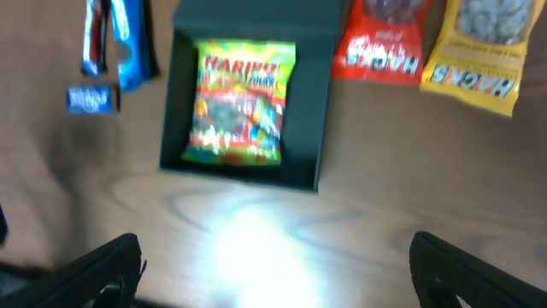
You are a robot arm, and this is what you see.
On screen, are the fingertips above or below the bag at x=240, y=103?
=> In the camera image, the fingertips are below the bag at x=240, y=103.
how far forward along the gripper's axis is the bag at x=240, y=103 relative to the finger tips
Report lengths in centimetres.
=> Approx. 30 cm.
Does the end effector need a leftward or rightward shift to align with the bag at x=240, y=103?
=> Looks like left.
